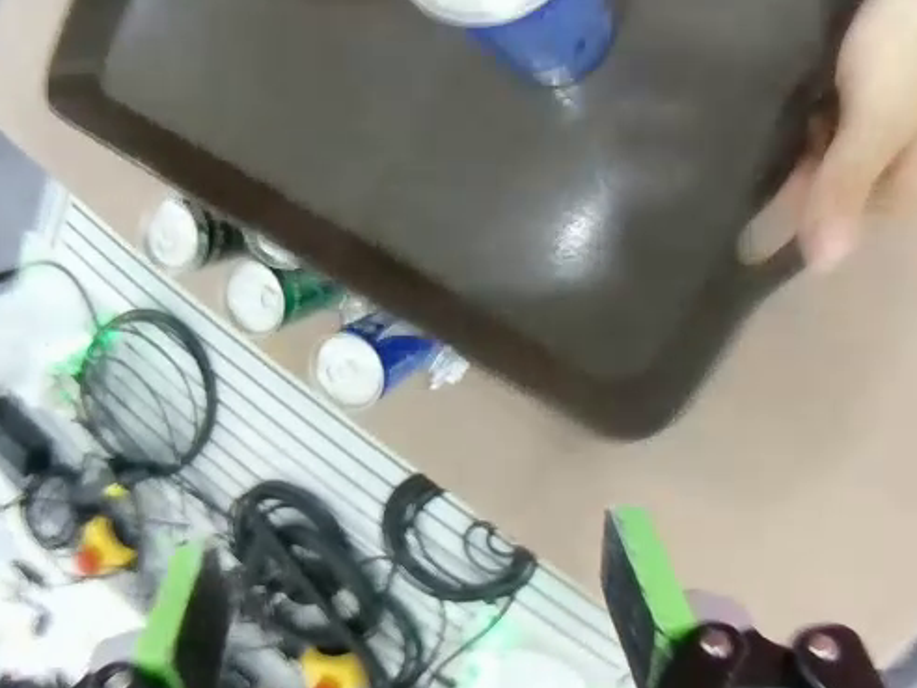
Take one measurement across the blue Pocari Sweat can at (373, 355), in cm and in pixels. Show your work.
Real size ≈ 4.8 cm
Edges: (352, 323), (394, 387)
Apparent size = √((394 − 352)² + (387 − 323)²) = 77 px
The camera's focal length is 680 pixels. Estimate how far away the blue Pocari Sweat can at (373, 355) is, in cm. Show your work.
Depth = focal length × real size / apparent size = 680 × 4.8 / 77 = 42.4 cm
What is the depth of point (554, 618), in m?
0.74
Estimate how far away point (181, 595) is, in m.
0.11
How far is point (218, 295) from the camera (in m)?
0.60
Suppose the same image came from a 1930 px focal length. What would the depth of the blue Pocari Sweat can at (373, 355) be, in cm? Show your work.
Depth = focal length × real size / apparent size = 1930 × 4.8 / 77 = 120.3 cm
